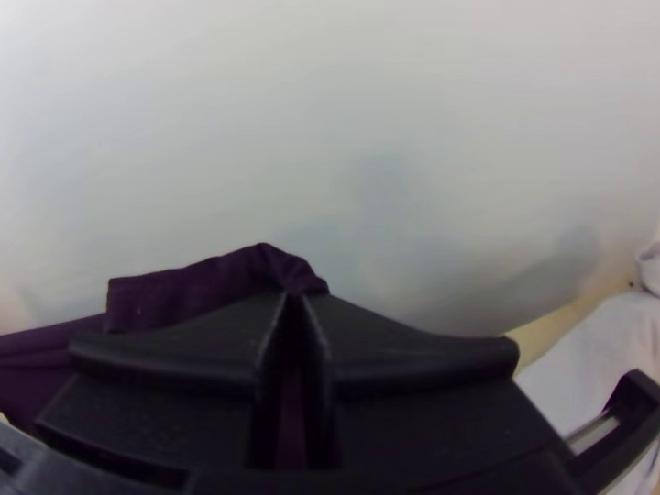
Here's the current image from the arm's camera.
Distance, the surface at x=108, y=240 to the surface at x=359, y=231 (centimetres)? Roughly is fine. roughly 31 centimetres
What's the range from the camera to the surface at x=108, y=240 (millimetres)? roughly 331 millimetres
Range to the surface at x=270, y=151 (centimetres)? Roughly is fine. roughly 28 centimetres
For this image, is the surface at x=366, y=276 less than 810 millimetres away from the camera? yep
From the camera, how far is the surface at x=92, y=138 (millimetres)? roughly 254 millimetres
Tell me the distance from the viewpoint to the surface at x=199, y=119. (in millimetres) roughly 258 millimetres
